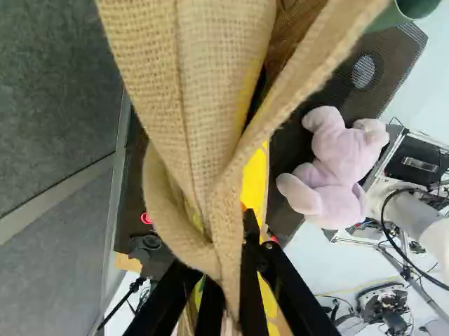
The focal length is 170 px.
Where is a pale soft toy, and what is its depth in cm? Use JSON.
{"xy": [321, 189], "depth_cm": 38.6}
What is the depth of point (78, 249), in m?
0.42
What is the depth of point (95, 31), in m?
0.25
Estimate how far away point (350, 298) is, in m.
1.95
